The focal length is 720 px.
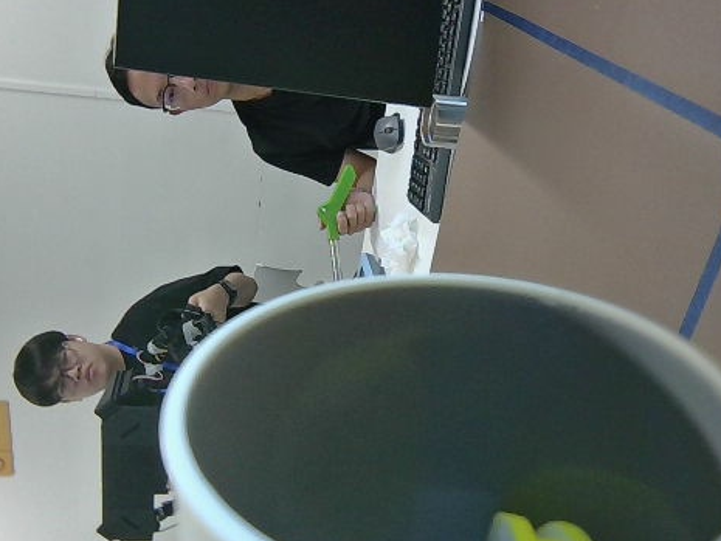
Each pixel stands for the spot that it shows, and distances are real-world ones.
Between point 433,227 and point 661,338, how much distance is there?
3.242 feet

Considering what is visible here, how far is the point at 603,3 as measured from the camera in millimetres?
490

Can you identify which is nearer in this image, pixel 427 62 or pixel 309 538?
pixel 309 538

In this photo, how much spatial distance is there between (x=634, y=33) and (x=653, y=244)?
0.139 m

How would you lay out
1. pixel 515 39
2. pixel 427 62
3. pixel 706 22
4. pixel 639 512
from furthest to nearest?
pixel 427 62 > pixel 515 39 > pixel 706 22 > pixel 639 512

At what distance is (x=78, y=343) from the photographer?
2030 mm

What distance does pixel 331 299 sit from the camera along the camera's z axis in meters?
0.147

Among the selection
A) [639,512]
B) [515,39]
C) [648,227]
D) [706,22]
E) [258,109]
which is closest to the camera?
[639,512]

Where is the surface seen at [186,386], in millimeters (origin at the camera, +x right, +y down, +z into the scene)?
(-30, 20, 125)

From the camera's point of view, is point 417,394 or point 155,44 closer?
point 417,394

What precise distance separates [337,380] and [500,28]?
1.909ft

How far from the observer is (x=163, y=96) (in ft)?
5.031

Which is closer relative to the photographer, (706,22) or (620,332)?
(620,332)

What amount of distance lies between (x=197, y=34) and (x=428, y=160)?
0.504 metres

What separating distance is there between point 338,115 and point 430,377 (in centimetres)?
151.6

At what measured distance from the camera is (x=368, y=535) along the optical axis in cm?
15.1

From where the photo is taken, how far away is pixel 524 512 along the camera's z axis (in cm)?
15.3

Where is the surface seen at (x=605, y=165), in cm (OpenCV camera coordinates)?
(16.5, -7.1, 48.0)

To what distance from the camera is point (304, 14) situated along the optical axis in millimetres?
702

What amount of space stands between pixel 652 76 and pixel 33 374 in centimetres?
186.0

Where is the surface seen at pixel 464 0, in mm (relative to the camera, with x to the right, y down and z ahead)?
(143, -371, 977)

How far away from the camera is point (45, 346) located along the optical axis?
1.959 metres

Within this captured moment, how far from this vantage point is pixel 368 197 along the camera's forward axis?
1.491 metres
